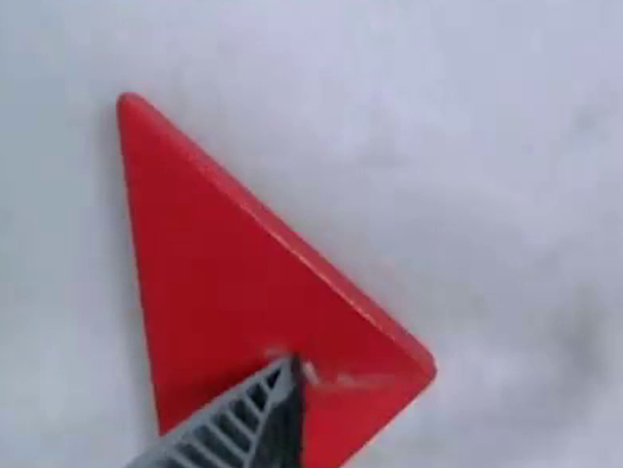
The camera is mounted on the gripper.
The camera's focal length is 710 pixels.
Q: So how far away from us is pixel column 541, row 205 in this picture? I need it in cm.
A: ~12.6 centimeters
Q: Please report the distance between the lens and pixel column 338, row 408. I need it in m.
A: ~0.132 meters
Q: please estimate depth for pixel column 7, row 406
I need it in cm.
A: ~14.4 centimeters
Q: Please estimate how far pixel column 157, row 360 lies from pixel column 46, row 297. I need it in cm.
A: ~2.5 centimeters
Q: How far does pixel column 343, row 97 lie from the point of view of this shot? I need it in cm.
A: ~12.2 centimeters
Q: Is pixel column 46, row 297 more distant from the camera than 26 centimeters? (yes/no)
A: no
